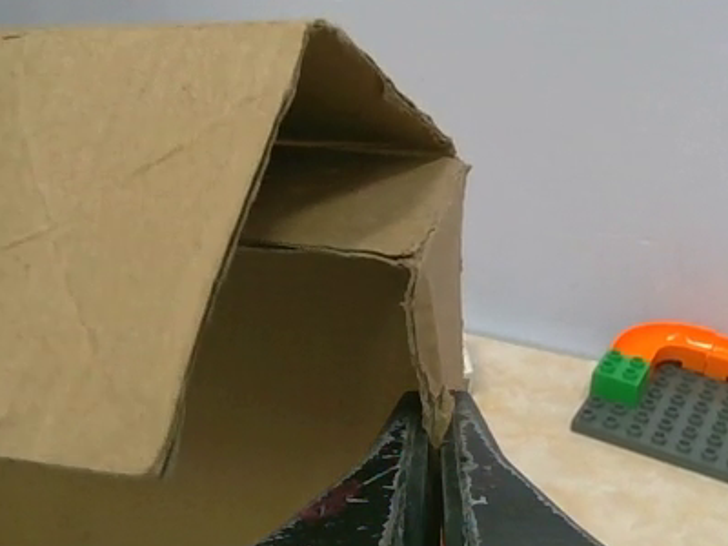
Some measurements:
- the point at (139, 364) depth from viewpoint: 97 mm
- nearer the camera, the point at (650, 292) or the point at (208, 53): the point at (208, 53)
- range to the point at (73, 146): 118 mm
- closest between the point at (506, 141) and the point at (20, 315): the point at (20, 315)
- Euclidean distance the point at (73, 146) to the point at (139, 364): 38 mm
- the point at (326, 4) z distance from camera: 600 mm
